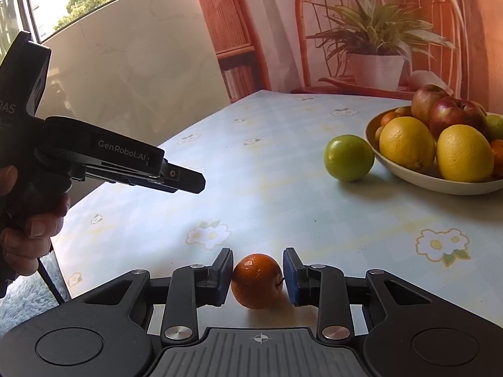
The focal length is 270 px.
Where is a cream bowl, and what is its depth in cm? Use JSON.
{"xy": [460, 187], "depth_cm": 17.2}
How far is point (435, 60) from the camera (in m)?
0.416
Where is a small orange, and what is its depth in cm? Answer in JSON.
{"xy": [258, 280], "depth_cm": 12.6}
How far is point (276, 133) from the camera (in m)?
0.409
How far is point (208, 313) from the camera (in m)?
0.178
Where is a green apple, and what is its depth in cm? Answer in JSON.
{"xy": [349, 157], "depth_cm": 23.7}
